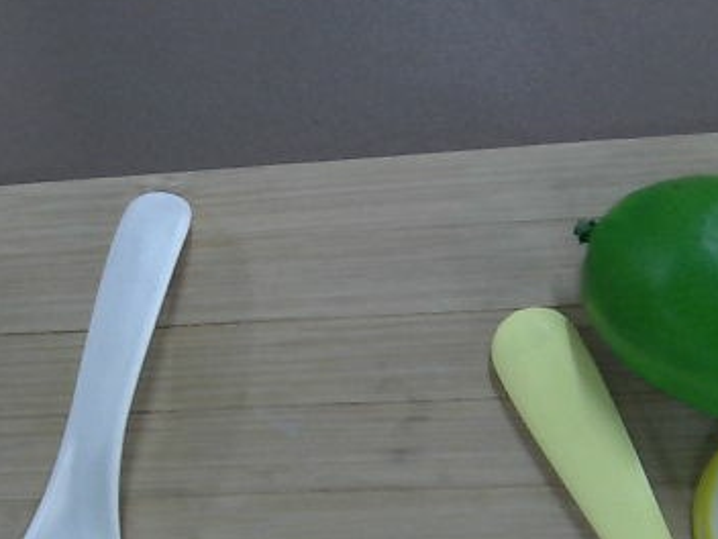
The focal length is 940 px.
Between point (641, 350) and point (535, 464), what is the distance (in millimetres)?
47

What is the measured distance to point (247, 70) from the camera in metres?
0.270

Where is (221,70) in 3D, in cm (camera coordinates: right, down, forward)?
(-3.9, -5.6, 27.1)

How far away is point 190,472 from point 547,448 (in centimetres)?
9.1

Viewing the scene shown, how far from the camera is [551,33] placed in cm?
26.8

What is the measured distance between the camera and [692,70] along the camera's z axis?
0.870 feet

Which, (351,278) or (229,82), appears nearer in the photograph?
(351,278)

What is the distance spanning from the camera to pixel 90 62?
0.273m

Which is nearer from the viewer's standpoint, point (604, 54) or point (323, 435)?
point (323, 435)

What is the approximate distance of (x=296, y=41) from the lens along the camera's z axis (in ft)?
0.888

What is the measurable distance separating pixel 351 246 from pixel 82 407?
8.1 cm

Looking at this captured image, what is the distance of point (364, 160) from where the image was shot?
25.2 cm

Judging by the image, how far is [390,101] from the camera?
0.267 meters

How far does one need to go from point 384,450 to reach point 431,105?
9.6 cm

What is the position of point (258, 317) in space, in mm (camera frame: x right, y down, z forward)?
(-27, 13, 247)

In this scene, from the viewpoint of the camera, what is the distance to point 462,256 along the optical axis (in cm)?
24.7

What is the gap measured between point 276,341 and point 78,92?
95 millimetres

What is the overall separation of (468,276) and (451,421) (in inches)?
1.47

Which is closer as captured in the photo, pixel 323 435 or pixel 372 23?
pixel 323 435

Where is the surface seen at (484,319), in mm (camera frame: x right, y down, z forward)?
(32, 13, 244)

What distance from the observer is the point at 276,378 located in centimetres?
24.4
